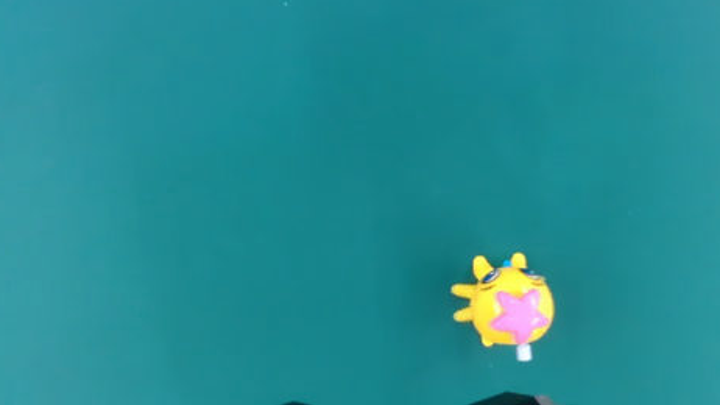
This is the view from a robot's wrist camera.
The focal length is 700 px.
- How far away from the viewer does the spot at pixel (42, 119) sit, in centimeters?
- around 44.0 cm
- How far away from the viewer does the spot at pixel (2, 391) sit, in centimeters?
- around 44.2 cm
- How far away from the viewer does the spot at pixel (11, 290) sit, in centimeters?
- around 44.2 cm
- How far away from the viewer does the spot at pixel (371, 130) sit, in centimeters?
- around 41.9 cm
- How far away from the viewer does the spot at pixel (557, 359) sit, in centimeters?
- around 40.1 cm
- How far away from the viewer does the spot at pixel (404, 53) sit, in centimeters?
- around 41.6 cm
